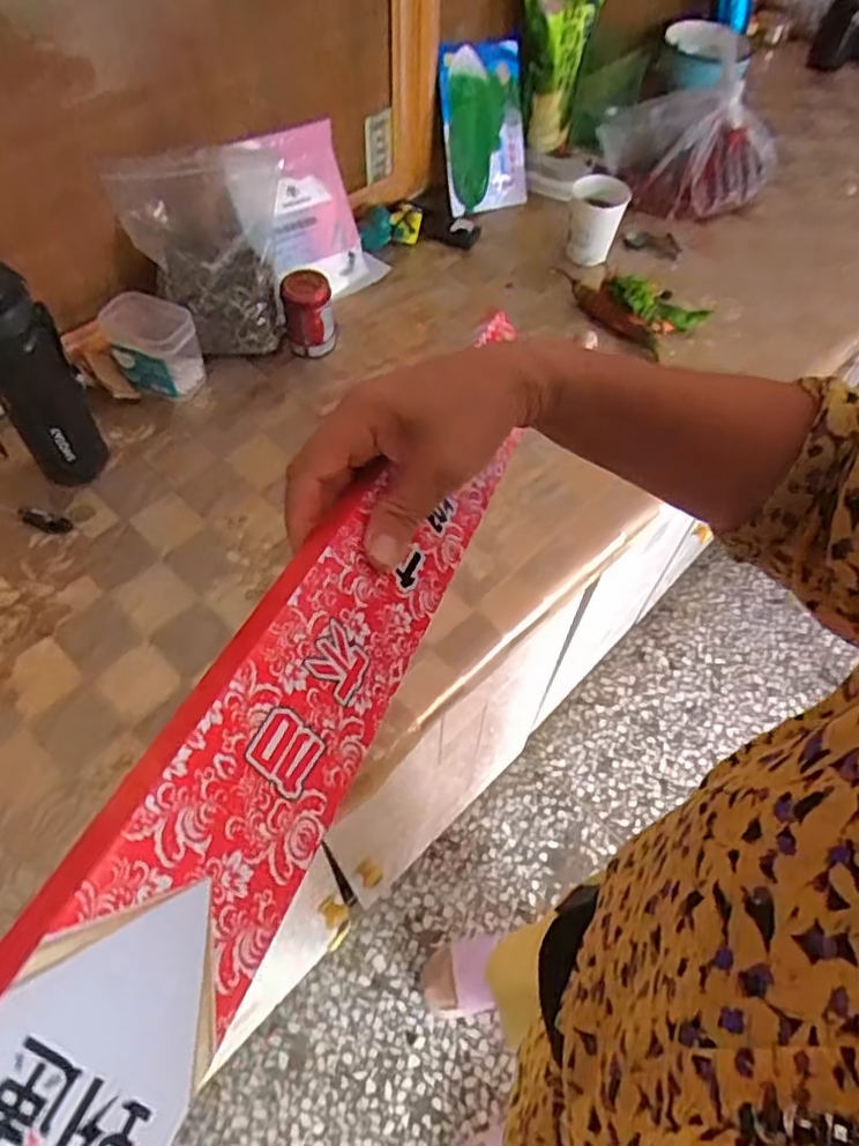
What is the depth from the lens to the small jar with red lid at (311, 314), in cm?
77.9
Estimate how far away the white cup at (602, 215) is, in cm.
93.6
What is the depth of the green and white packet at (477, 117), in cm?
92.3
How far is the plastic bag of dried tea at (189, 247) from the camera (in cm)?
73.2
